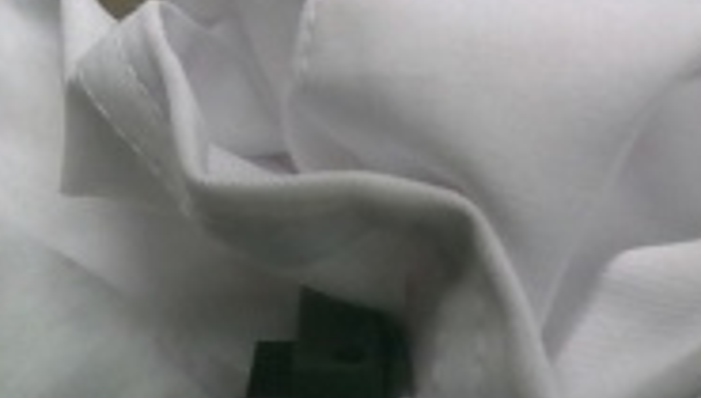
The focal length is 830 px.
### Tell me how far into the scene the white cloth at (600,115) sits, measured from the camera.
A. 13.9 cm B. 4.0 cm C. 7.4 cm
C.

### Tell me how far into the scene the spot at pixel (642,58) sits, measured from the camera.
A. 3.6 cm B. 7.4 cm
B.

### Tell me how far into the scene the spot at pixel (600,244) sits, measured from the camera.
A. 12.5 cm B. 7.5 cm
B.

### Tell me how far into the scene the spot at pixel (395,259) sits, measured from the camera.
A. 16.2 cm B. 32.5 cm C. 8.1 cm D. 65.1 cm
C.

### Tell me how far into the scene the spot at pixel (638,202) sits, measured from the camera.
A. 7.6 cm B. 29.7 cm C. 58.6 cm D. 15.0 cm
A.

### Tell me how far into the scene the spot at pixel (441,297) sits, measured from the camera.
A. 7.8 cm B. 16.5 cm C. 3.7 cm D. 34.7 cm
A.

